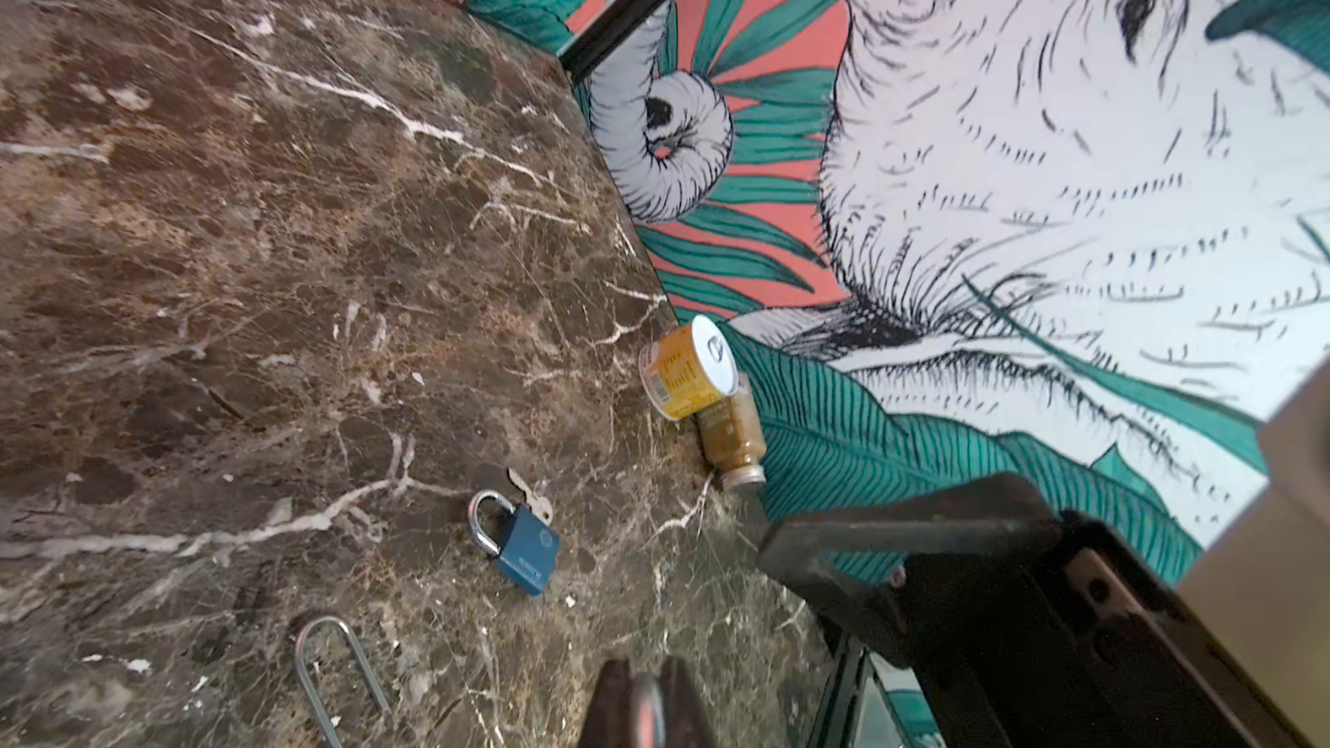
Which half of the photo would you search to find the silver shackle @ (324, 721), left or right?
(A) right (B) left
B
Passing an item from the spot of the silver shackle to the spot of the blue padlock, which image direction does it move: left or right?
(A) left (B) right
B
If a fog effect that thickens with distance were added to this image, which of the blue padlock or the silver shackle would stay more clearly visible?
(A) the silver shackle (B) the blue padlock
A
Suppose the image is mirrored top-to-bottom; is the blue padlock then positioned higher in it than the silver shackle?
(A) yes (B) no
B
